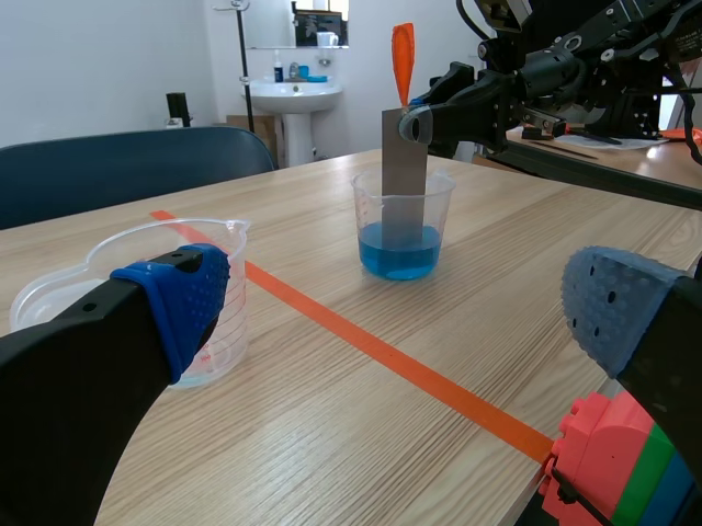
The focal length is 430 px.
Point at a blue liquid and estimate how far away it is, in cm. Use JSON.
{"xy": [410, 262], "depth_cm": 39.1}
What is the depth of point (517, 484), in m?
0.216
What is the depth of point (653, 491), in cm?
18.0
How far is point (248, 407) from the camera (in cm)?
26.2
